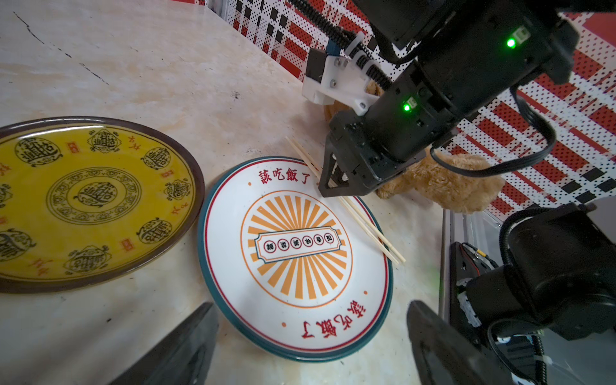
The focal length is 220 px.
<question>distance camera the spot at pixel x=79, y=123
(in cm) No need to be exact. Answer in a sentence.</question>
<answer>It's 19 cm away.</answer>
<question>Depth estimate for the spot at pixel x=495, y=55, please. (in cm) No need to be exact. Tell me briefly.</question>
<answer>12 cm.</answer>
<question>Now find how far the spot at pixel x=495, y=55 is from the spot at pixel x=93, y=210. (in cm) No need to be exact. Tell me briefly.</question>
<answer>Around 29 cm, point to point.</answer>
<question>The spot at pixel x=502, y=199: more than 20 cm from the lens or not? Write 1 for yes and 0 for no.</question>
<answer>1</answer>
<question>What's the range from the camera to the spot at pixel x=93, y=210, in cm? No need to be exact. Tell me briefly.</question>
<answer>About 17 cm.</answer>
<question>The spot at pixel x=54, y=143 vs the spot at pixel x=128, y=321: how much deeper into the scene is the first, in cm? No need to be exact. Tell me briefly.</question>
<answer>Approximately 4 cm.</answer>
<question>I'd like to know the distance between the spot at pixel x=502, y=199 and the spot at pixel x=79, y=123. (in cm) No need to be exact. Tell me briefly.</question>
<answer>roughly 70 cm</answer>
